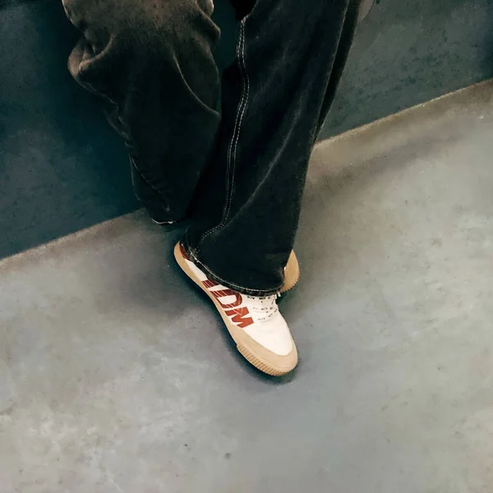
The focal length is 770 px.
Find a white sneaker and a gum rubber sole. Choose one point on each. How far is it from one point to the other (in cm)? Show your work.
White sneaker: at (248, 322), depth ≈ 116.6 cm
Gum rubber sole: at (237, 331), depth ≈ 117.1 cm
Gap across the image ≈ 2.2 cm
Depth gap = 117.1 − 116.6 = 0.5 cm
Total distance = √(gap across the image² + depth gap²) = √(2.2² + 0.5²) = 2.3 cm
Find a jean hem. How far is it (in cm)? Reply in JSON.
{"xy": [223, 281], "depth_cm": 114.8}
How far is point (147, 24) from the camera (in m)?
0.892
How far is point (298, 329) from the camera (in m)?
1.207
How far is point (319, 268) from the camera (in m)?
1.275
